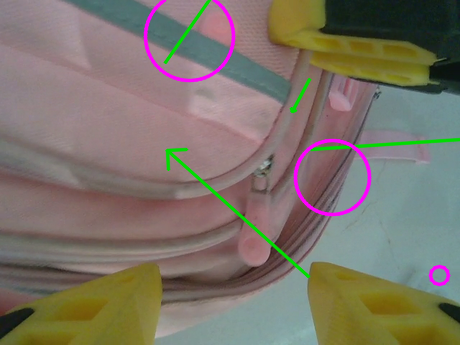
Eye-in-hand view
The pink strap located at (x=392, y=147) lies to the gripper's right.
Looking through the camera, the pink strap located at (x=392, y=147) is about 253 mm away.
